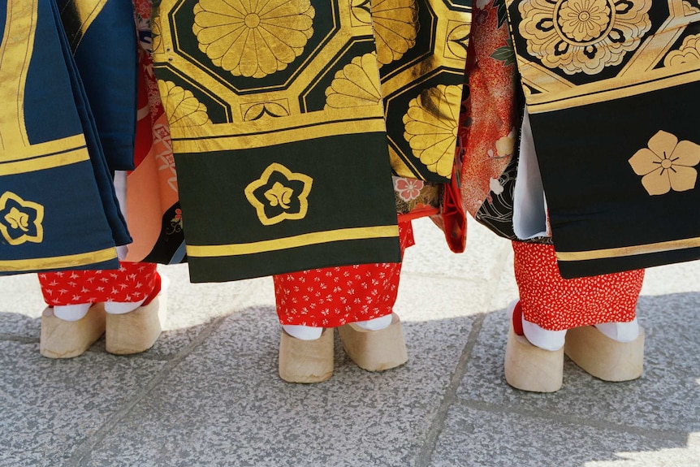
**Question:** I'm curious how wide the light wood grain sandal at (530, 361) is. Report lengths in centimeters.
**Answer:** Close to 9.8 cm.

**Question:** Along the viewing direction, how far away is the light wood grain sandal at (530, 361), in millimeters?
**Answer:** That's 1569 mm.

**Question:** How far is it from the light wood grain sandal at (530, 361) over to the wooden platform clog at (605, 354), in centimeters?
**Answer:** I get 12.2 cm.

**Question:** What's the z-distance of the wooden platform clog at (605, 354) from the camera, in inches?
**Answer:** Maybe 62.6 in.

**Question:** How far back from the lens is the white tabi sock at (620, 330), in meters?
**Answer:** Somewhere near 1.578 m.

